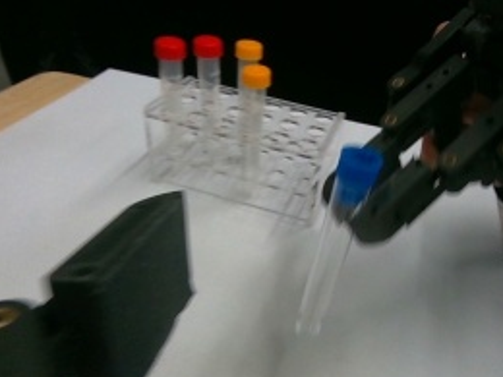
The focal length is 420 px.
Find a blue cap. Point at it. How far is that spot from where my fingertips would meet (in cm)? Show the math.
Where the fingertips would meet: at (349, 229), depth ≈ 11.4 cm
Blue cap: at (360, 159), depth ≈ 16.0 cm
Forward = object depth − fingertip depth = 16.0 − 11.4 = 4.6 cm
Right of the fingertips ≈ 0.8 cm
Down from the fingertips ≈ -2.4 cm
Total distance = √(forward² + right² + down²) = √(4.6² + 0.8² + (-2.4)²) = 5.2 cm
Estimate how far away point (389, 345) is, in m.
0.282
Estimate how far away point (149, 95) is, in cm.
51.4
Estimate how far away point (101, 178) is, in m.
0.379
